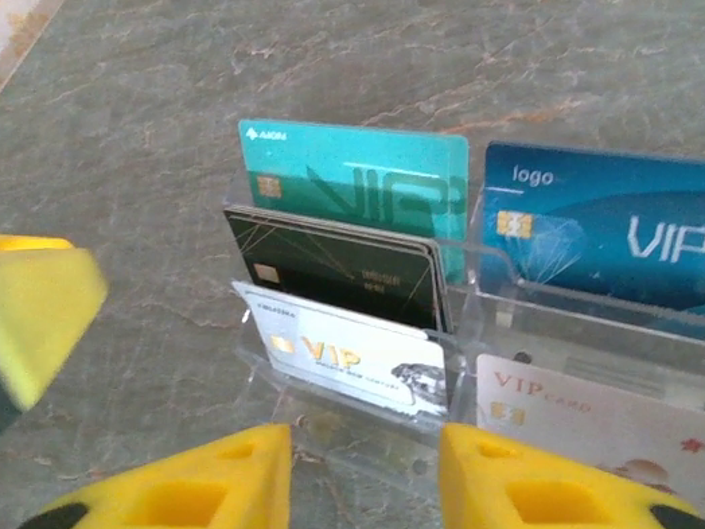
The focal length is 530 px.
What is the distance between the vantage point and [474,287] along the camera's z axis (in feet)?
0.578

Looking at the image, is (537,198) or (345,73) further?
(345,73)

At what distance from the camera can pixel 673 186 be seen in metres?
0.138

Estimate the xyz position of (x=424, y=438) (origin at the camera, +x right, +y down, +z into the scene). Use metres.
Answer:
(0.033, 0.078, 0.238)

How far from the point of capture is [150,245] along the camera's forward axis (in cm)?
35.1

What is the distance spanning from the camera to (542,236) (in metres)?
0.162

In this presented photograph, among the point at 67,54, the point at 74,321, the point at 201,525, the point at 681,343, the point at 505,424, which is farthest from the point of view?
the point at 67,54

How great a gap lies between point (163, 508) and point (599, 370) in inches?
5.33

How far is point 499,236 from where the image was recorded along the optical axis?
0.556ft

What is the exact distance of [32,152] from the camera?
446 millimetres

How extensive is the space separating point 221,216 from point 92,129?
17.4 cm

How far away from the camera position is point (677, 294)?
150 mm

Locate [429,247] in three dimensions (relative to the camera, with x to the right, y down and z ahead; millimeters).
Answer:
(25, -6, 167)

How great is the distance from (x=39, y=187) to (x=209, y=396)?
25.5cm

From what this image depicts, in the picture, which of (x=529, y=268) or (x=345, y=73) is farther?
(x=345, y=73)

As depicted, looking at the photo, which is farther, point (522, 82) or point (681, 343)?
point (522, 82)

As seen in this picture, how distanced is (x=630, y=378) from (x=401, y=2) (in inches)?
11.79

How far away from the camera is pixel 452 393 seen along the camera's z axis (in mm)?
190

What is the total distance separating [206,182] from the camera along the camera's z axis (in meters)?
0.355

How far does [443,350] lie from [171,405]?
0.182 meters

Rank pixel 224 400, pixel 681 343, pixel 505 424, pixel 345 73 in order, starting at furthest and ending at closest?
pixel 345 73
pixel 224 400
pixel 505 424
pixel 681 343

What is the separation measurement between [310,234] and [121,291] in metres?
0.206

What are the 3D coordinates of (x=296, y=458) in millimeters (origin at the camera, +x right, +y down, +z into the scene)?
(-27, 94, 257)
